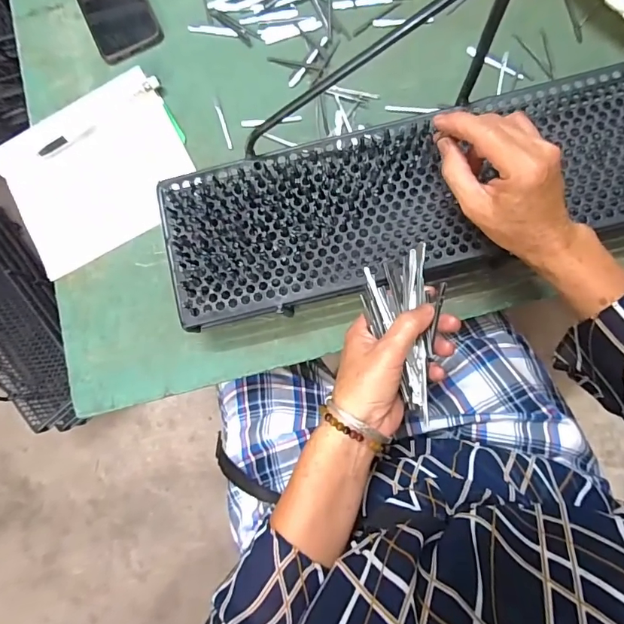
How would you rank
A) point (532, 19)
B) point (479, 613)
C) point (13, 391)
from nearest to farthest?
point (479, 613) → point (532, 19) → point (13, 391)

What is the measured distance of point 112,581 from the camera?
3.603ft

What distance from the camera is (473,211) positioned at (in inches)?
12.05

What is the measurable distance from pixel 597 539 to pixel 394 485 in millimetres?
162

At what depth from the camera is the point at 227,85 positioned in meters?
0.473

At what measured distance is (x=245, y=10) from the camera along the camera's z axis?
1.550ft

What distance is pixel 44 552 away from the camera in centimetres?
115.0

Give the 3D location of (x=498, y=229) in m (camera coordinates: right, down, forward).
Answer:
(0.140, -0.063, 0.303)

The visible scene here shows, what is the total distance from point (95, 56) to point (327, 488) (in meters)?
0.546

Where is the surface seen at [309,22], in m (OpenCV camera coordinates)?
(-0.002, -0.337, 0.460)

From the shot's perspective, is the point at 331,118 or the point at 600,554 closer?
the point at 600,554

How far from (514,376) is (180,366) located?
0.349 meters

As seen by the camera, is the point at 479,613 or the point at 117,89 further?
the point at 117,89

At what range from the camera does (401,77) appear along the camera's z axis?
1.481ft

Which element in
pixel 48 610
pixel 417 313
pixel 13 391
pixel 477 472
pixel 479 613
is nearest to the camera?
pixel 479 613

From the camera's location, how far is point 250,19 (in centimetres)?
47.2

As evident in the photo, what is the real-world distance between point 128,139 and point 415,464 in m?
0.462

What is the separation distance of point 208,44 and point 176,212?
239 millimetres

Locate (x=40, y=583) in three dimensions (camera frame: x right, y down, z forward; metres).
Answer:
(-0.663, 0.660, 1.153)

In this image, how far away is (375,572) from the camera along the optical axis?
280 millimetres

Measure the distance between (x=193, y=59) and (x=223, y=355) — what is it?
34.6cm

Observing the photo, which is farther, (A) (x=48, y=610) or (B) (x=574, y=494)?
(A) (x=48, y=610)

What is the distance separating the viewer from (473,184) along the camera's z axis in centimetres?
30.3
